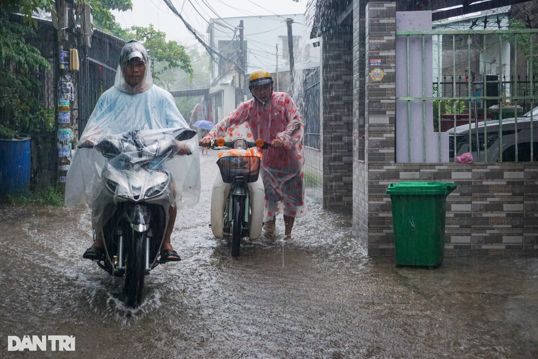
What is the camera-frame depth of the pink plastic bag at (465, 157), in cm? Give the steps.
Edge pixels: (456, 161), (472, 156)
Physical size across the line of sight ≈ 17.6 cm
Apparent size = √((472 - 456)² + (161 - 156)²) = 17 px
Focal length ≈ 550 px
Depth = focal length · physical size / apparent size = 550 · 17.6 / 17 = 569.4 cm
